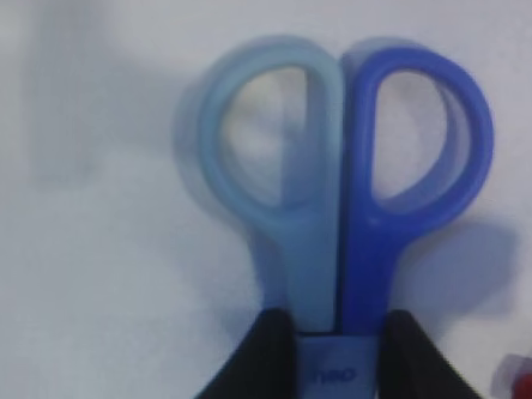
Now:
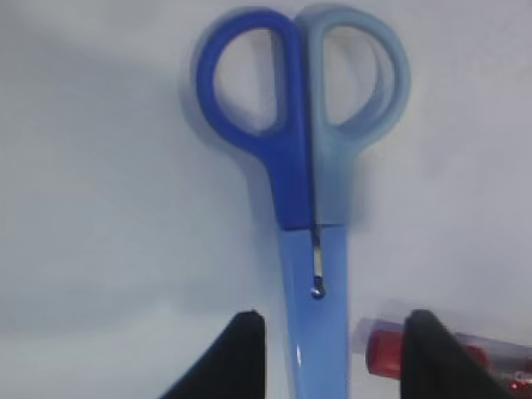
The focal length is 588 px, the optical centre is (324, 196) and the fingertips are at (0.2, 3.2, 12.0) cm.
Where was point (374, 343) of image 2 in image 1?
[527, 391]
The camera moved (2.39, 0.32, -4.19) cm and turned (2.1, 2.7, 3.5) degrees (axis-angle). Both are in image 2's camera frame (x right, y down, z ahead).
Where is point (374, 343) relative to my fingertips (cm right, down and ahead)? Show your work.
Match in image 1: (527, 391)
Lens distortion: small
Without the rotation = (527, 391) rotated by (-2.1, -2.7, -3.5) degrees = (511, 400)
Parallax in x = 511 - 374 = 137 px
Pixels from centre = 511 - 324 = 187 px
Depth = (focal length · move right - pixels from centre · move ahead) / parallax = (588 · 2.39 - 187 · (-4.19)) / 137 = (1405.32 - (-783.53)) / 137 = 2188.85 / 137 = 16.0 cm
Right of the camera = (x - centre x) · depth / focal length = (374 - 324) · 16.0 / 588 = 1.4 cm
Down from the camera = (y - centre y) · depth / focal length = (343 - 196) · 16.0 / 588 = 4.0 cm
Offset = (right, down, depth) - fingertips = (1.4, 4.0, 16.0) - (0.2, 3.2, 12.0) = (1.2, 0.8, 4.0) cm
Would closing now pinch that exact spot? no
